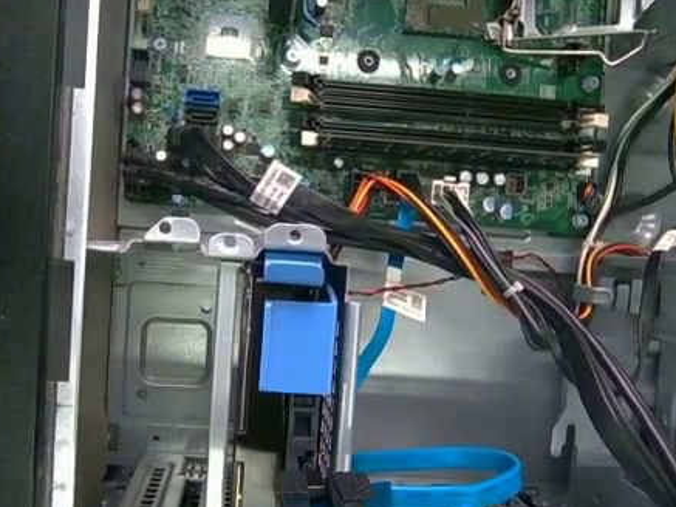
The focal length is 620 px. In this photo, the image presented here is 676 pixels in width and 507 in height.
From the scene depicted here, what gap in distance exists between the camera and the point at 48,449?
0.15 metres

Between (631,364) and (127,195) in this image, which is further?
(127,195)

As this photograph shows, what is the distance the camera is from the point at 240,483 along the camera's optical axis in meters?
0.18

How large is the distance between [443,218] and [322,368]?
4.76 inches

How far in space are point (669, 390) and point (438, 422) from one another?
11.9 centimetres

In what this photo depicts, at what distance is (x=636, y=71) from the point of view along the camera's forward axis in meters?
0.35

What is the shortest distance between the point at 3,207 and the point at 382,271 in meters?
0.18

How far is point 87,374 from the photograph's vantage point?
25.8 centimetres

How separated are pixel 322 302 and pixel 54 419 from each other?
0.08 meters

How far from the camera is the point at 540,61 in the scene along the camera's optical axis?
33.7 cm

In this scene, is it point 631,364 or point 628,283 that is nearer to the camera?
point 631,364

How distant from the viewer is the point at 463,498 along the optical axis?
17.9 cm

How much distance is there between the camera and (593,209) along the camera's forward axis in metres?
0.34

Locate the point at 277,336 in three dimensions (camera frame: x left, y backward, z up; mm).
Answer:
(17, -175, -24)

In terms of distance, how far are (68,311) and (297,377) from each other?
66mm

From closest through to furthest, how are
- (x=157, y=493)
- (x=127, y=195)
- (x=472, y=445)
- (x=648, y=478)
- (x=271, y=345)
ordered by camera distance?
1. (x=271, y=345)
2. (x=648, y=478)
3. (x=157, y=493)
4. (x=127, y=195)
5. (x=472, y=445)

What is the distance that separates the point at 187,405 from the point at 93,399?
6.2 centimetres

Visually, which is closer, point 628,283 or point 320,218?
point 320,218

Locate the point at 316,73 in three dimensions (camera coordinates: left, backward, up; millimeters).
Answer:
(12, -318, 93)

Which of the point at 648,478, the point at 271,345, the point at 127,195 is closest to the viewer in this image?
the point at 271,345

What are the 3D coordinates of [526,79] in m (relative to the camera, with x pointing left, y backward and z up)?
(-0.099, -0.336, 0.092)

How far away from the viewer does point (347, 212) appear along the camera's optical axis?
251 mm

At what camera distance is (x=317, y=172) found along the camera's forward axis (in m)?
0.32
